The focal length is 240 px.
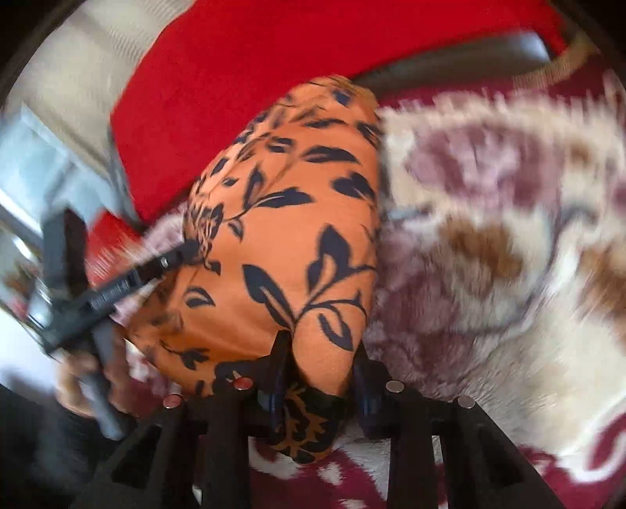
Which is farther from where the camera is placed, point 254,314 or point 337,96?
point 337,96

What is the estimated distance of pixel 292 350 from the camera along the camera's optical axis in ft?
0.356

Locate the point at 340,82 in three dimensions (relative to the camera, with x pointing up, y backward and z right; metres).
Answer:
(0.180, -0.173, 0.023)

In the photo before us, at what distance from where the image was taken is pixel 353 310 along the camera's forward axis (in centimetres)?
10.8

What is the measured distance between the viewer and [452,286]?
134 millimetres

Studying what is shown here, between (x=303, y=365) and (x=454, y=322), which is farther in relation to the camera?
(x=454, y=322)

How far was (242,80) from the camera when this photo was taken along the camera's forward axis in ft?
1.181

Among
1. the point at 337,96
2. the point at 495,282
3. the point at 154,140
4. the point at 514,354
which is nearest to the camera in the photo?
the point at 514,354

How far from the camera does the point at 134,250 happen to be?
62.4 centimetres

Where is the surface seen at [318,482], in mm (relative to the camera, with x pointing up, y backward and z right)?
(-145, -122, 1)

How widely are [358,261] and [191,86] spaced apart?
24.82 inches

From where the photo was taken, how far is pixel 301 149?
15.0 centimetres

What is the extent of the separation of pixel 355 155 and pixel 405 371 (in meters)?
0.140

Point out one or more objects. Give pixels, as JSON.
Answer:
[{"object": "blanket", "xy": [489, 235]}, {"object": "red cover", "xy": [274, 59]}]

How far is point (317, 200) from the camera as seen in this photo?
0.129 meters

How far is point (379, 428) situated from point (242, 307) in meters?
0.094

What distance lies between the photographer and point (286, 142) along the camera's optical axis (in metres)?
0.159

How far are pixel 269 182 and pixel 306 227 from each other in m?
0.051
